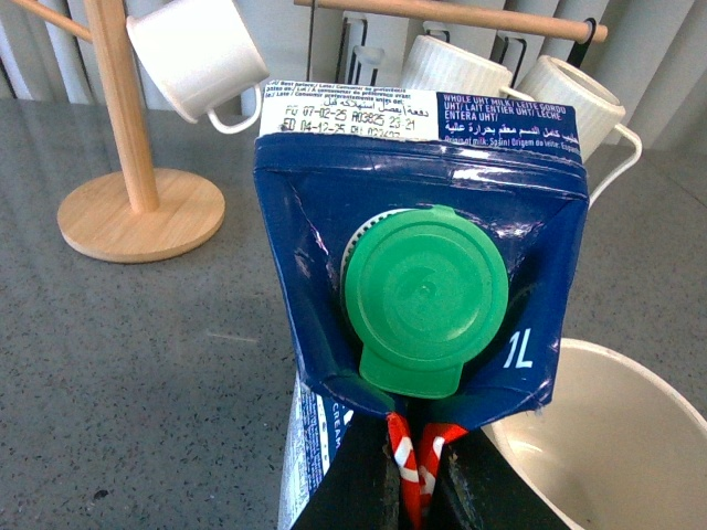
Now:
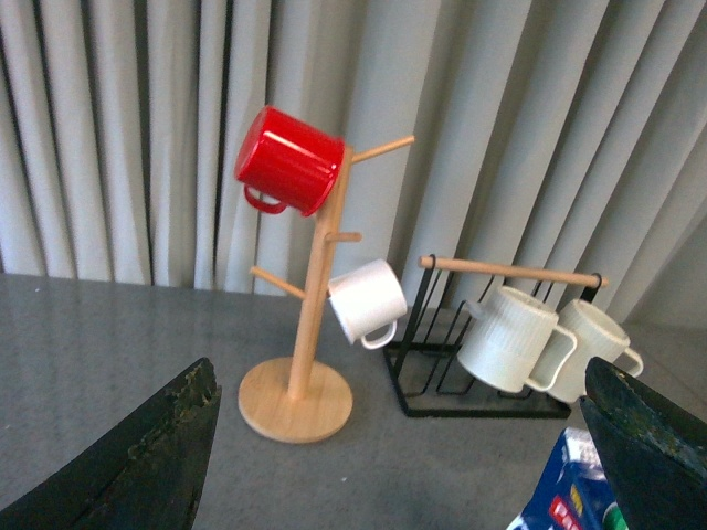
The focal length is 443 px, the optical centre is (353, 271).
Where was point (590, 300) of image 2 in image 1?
[578, 65]
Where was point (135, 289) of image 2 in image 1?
out of view
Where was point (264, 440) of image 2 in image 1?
[84, 258]
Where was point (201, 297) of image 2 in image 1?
[73, 112]
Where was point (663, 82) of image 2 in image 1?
out of view
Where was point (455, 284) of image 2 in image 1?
hidden
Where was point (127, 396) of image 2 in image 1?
out of view
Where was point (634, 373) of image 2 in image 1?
[626, 163]
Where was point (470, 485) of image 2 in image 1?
hidden
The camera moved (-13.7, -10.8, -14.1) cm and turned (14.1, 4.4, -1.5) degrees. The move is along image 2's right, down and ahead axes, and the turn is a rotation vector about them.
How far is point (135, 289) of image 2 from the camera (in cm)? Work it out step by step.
Same point in image 1: out of view, so can't triangulate
Estimated depth ≈ 64.0 cm
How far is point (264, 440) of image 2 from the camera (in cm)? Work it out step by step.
Same point in image 1: (84, 258)
Lens distortion: small
Corrected for the turn = (84, 258) rotated by (-14.1, -4.4, 1.5) degrees = (27, 363)
Shift in x = 27 − 264 = -237 px
Pixels from centre = 27 − 353 = -326 px
Depth = (focal length × move right − pixels from centre × move ahead) / shift = (443 × (-13.7) − (-326) × (-14.1)) / (-237) = (-6069.1 − 4596.6) / (-237) = -10665.7 / (-237) = 45.0 cm
